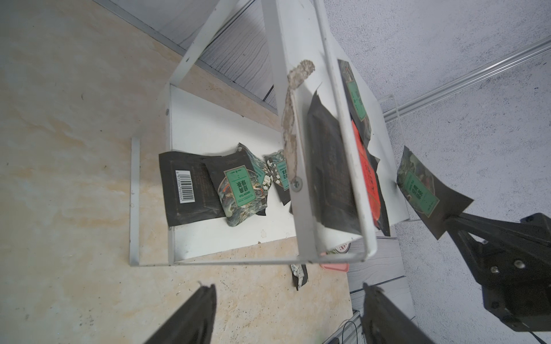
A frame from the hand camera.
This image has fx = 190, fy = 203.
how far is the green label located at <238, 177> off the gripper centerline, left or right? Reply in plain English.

Centering the tool tip on the green label located at <238, 177> calls for a sideways translation of 6.1 cm to the left.

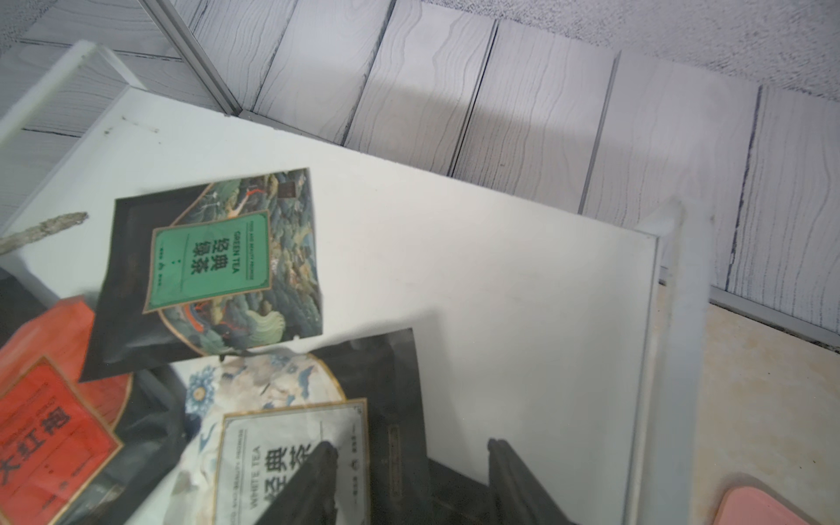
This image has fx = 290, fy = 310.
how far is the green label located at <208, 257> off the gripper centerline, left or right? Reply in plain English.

Centering the tool tip on the green label located at <208, 257> calls for a sideways translation of 9.0 cm to the left.

